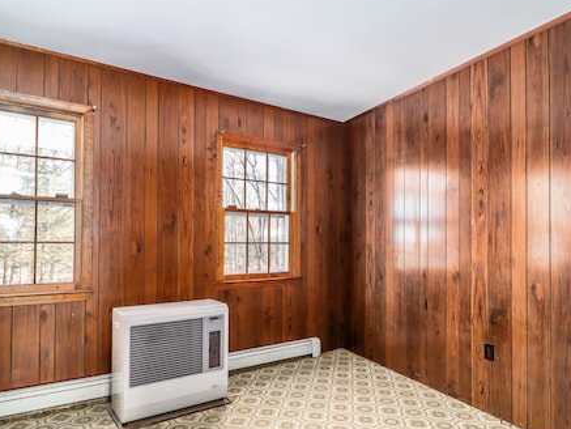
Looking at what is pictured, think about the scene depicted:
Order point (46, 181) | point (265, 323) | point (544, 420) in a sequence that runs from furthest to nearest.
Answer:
point (265, 323) > point (46, 181) > point (544, 420)

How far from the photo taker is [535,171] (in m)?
2.33

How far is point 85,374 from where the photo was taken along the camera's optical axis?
2.58 metres

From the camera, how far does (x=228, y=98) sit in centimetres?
337

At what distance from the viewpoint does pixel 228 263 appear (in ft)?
10.9

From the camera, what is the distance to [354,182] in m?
3.94

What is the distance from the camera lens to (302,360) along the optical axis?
3511 mm

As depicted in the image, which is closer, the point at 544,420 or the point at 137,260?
the point at 544,420

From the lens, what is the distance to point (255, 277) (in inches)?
134

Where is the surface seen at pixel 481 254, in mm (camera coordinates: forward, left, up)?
(2610, -1411, -294)

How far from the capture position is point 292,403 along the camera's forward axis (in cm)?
259

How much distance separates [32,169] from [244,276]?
73.1 inches

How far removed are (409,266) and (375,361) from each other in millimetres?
1036

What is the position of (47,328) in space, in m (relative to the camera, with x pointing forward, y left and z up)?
(2.48, 1.68, -0.81)

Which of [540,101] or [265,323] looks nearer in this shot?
[540,101]

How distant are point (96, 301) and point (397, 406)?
93.2 inches

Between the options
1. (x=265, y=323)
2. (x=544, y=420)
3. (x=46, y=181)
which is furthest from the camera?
(x=265, y=323)

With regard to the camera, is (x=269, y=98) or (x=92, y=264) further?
(x=269, y=98)

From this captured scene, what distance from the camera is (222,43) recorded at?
252 cm

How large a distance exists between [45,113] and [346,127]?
9.21ft

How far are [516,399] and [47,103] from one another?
3.77 metres

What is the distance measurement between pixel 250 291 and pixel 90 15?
2366 millimetres

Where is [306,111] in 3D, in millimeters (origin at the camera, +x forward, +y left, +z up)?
(3777, -210, 1036)
